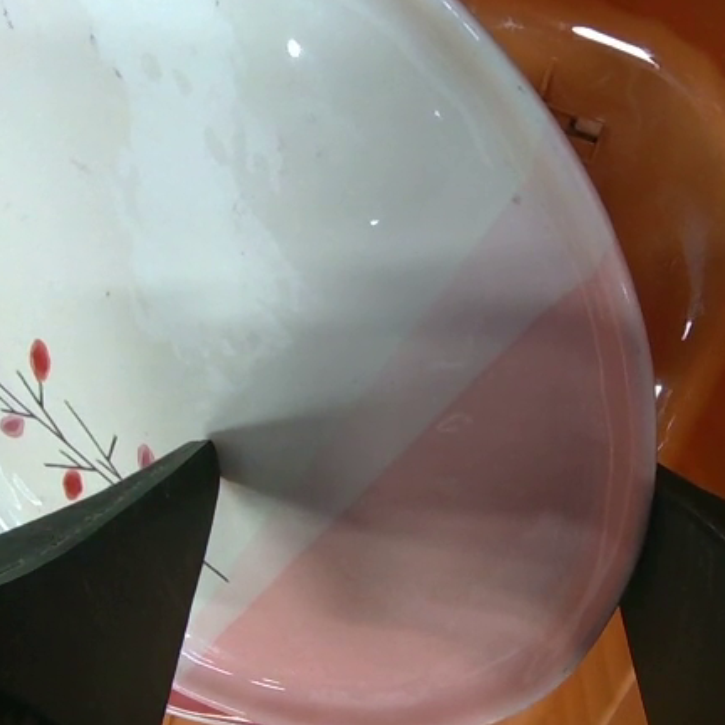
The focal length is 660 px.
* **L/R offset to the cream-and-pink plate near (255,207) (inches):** left: 1
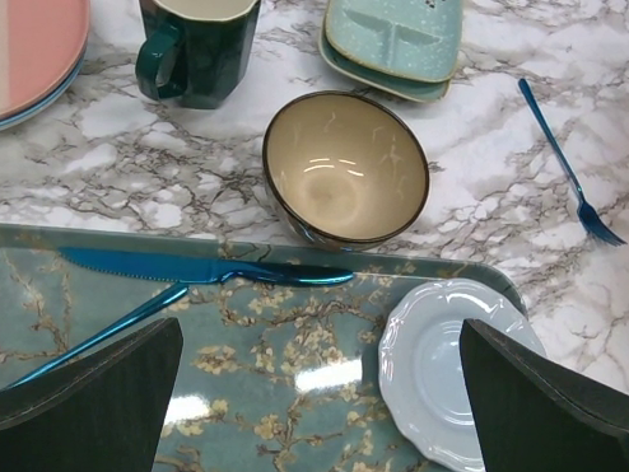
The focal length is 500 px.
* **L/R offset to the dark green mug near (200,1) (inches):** left: 3
